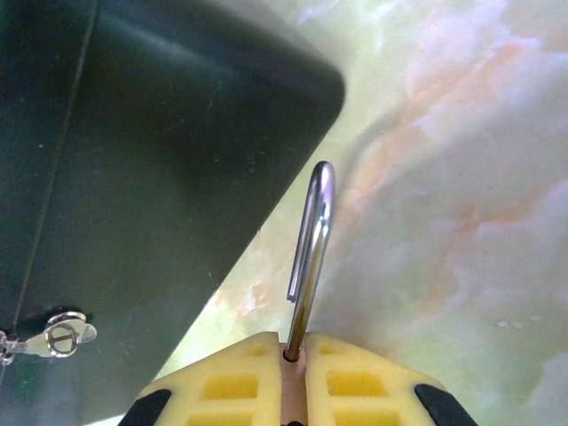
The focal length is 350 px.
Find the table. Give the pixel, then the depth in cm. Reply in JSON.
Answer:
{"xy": [461, 221], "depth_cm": 7.9}

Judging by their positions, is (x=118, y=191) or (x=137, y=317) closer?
(x=118, y=191)

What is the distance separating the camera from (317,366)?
0.071 metres

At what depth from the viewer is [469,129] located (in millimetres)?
80

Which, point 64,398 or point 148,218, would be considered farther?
point 64,398

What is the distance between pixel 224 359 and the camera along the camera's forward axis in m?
0.075

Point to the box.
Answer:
[133, 133]

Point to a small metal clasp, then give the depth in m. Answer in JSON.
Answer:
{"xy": [56, 336], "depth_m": 0.123}

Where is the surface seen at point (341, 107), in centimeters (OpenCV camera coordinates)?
(1.7, -3.3, 10.7)

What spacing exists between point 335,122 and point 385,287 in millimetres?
53

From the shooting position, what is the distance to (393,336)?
0.089 m

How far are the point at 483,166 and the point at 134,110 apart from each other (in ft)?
0.257

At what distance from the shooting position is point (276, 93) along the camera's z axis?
87mm

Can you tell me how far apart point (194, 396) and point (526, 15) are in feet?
0.335

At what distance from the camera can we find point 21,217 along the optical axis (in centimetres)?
8.7

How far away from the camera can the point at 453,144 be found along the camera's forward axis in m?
0.082

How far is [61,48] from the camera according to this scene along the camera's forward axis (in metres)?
0.063

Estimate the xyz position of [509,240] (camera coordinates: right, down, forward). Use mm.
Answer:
(47, 6, 72)

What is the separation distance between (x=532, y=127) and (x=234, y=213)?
8.5 centimetres

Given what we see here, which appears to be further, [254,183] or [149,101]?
[254,183]
